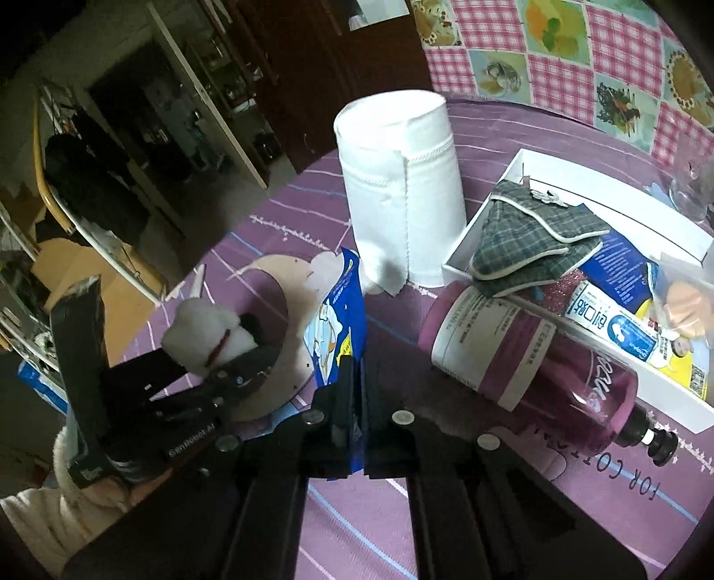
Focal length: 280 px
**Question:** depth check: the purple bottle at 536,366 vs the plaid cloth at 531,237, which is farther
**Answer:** The plaid cloth.

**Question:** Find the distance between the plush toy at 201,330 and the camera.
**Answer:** 16.6 centimetres.

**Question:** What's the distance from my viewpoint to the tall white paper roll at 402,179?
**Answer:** 14.5 centimetres.

